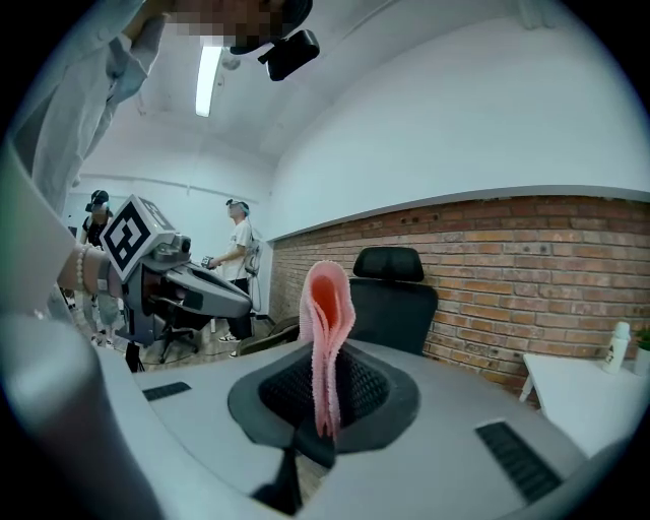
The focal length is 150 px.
The spot at pixel (372, 223) lies at roughly 1092 mm from the camera.
Ranking the spot at pixel (322, 204) and the spot at pixel (384, 259) by depth, the farther comes out as the spot at pixel (322, 204).
The distance from the camera to the spot at pixel (424, 225) is 795 mm.
From where the picture was taken, the spot at pixel (323, 154) is about 1428 mm away.
